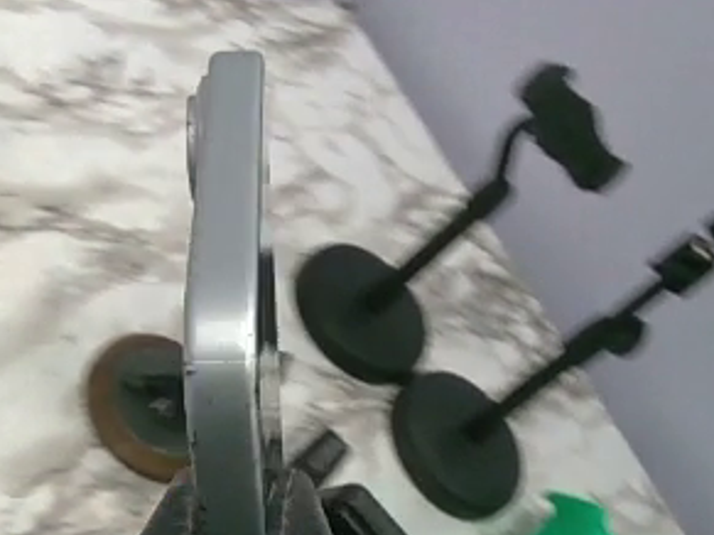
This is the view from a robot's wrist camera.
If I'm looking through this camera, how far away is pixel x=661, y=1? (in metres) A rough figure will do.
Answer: 0.80
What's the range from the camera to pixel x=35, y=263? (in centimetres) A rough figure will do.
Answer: 54
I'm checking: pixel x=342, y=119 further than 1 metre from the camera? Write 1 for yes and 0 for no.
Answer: 0
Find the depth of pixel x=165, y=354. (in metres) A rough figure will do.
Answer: 0.55
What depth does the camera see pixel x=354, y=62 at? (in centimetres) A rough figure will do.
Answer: 91
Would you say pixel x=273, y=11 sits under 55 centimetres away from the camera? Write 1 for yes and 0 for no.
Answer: 0
